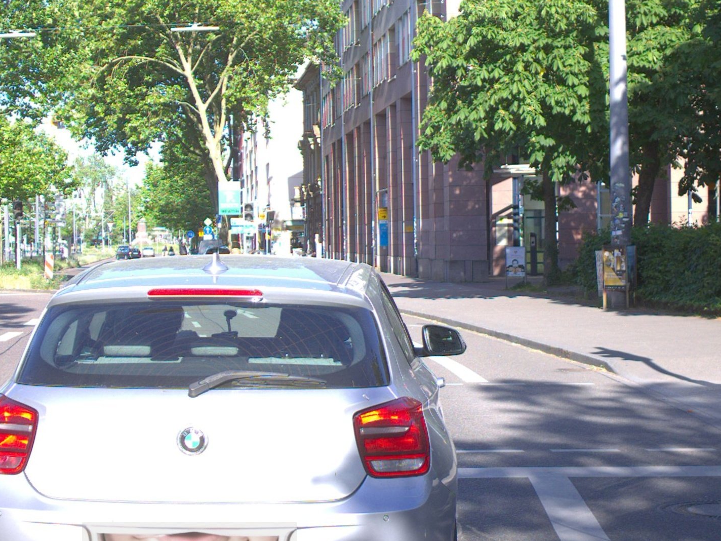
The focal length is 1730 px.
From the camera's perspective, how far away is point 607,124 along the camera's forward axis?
41.5 metres

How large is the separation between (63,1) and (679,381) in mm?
46993

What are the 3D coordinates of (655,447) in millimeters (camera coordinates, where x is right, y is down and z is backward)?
(2190, 1300, -12939)

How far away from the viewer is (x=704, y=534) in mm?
8963

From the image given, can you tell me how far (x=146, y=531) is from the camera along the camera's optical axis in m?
5.53

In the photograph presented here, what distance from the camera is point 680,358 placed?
67.8 feet

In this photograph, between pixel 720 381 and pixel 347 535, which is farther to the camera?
pixel 720 381

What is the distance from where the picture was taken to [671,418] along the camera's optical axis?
14969 millimetres

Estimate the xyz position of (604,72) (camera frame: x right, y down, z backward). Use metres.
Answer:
(5.12, -4.12, -36.54)

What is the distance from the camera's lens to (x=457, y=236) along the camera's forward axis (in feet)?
205

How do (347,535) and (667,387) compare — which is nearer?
(347,535)

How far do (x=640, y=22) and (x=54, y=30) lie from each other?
29.9 meters

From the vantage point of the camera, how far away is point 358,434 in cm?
567

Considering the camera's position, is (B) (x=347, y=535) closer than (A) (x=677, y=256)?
Yes

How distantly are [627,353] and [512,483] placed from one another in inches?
451

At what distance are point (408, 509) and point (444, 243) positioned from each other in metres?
60.8

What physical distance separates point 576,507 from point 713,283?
22.1 metres

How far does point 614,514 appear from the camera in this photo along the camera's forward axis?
960 centimetres

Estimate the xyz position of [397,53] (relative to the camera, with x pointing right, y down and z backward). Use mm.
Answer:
(1695, -9849, -79556)

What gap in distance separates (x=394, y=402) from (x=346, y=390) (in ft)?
0.66

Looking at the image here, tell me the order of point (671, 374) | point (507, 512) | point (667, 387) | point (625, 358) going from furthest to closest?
point (625, 358) → point (671, 374) → point (667, 387) → point (507, 512)

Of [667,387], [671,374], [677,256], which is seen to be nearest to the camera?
[667,387]

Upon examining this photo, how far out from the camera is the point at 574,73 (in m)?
36.1
